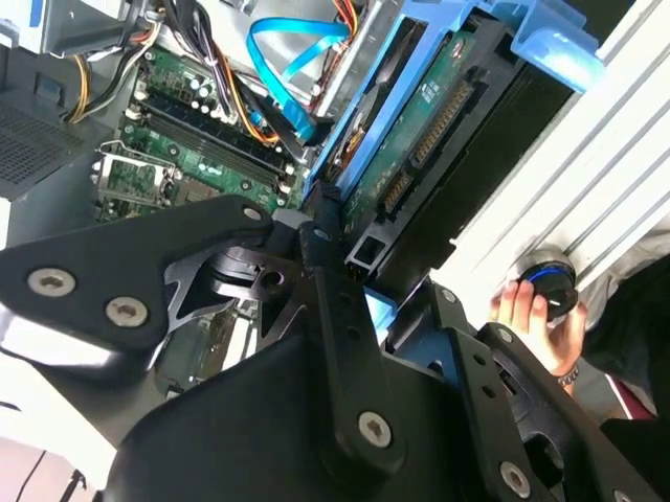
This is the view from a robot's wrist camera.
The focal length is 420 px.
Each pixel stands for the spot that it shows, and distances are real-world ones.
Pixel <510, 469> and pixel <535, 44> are 81 mm apart.
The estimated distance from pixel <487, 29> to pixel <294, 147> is 241 mm.
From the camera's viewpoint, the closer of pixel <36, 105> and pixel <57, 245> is pixel <57, 245>.
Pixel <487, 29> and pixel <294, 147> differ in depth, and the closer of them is pixel <487, 29>.
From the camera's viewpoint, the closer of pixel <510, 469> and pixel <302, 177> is pixel <510, 469>.
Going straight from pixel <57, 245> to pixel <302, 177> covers 338 mm.
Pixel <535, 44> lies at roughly 84 mm from the camera.
